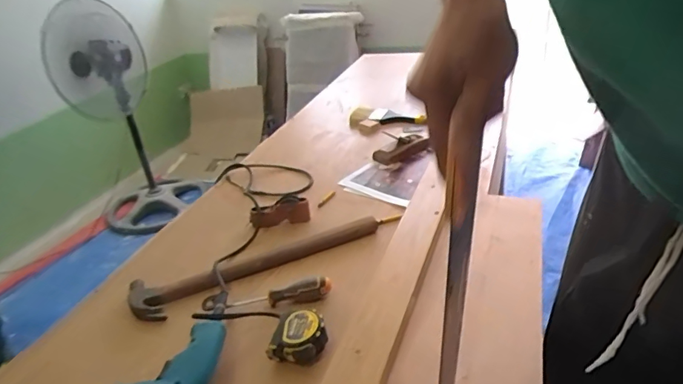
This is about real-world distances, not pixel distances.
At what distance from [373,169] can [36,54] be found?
1.30m

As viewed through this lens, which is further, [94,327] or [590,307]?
[94,327]

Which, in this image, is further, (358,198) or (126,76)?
(126,76)

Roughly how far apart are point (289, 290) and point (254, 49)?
7.675ft

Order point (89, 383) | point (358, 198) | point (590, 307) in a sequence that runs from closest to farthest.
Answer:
point (590, 307)
point (89, 383)
point (358, 198)

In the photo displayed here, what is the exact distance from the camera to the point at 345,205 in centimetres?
98.1

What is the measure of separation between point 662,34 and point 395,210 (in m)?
0.73

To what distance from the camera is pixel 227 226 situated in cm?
101.8

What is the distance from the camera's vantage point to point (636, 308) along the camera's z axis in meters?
0.45

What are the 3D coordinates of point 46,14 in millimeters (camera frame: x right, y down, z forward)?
(-1025, -617, 1659)

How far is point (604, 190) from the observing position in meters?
0.54

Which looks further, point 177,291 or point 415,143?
point 415,143

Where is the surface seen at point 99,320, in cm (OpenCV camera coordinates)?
(-37.8, 20.0, 74.7)

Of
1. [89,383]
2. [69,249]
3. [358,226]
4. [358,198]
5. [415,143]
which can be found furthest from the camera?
[69,249]

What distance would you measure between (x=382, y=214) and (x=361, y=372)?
38.8 cm

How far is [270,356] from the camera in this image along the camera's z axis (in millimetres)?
622

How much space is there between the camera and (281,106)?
2888mm

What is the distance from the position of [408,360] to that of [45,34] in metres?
1.75

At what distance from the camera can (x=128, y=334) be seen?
0.72 metres

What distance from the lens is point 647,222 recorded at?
43.8cm

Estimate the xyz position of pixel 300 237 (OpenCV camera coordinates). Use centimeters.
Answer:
(-7.4, 8.2, 86.0)

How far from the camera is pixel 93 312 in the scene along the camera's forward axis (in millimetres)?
761

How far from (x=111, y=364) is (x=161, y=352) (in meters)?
0.07
